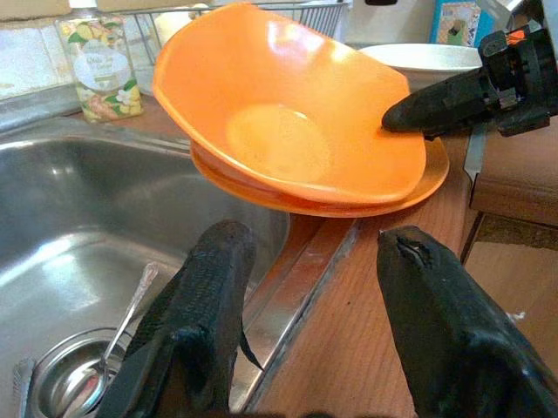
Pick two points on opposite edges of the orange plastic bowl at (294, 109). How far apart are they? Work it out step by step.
Real size ≈ 18.2 cm
Opposite edges: (163, 49), (423, 169)
Size in the image = √((423 − 163)² + (169 − 49)²) = 286 px
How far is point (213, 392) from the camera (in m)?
0.065
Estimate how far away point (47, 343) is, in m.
0.364
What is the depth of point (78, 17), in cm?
40.5
